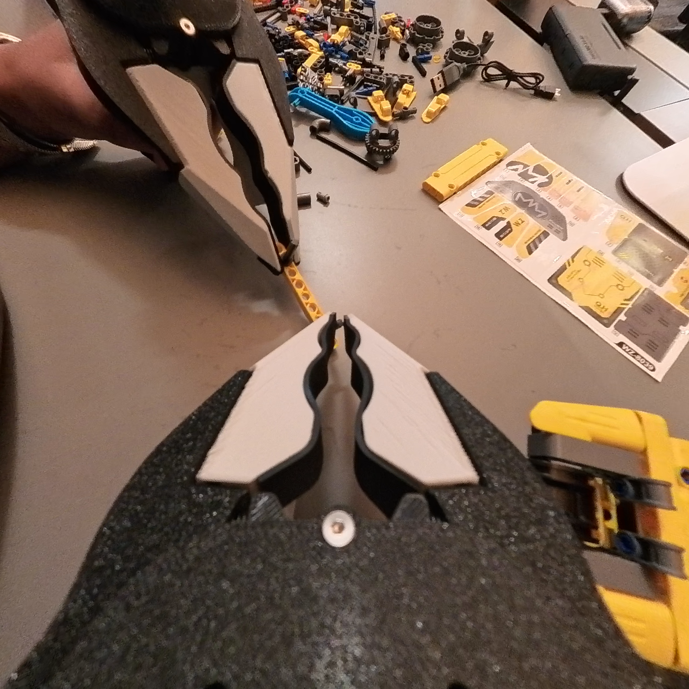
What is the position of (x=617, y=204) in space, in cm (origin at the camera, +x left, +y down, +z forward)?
(-23.4, -12.0, 24.8)

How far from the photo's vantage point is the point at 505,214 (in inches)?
9.30

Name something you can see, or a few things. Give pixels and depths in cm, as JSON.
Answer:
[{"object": "black box", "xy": [589, 48], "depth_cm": 30.2}, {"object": "yellow panel", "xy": [464, 168], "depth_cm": 24.3}]

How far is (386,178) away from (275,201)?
0.407ft

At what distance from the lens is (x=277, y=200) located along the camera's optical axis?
0.16 meters

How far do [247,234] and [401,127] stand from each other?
8.33 inches

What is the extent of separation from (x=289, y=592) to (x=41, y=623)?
0.558 feet

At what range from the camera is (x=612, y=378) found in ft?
0.61

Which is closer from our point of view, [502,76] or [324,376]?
[324,376]

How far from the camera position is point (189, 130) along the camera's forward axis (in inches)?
5.31

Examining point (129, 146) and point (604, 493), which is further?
point (129, 146)

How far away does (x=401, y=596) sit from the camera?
0.04m

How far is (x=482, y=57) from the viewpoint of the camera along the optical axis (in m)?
0.32

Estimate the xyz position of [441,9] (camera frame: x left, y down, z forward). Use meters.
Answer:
(-0.121, -0.417, 0.360)

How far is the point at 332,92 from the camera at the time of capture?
270 millimetres

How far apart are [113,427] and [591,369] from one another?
0.951ft

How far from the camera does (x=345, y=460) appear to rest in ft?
0.52

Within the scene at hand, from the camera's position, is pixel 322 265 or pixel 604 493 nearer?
pixel 604 493
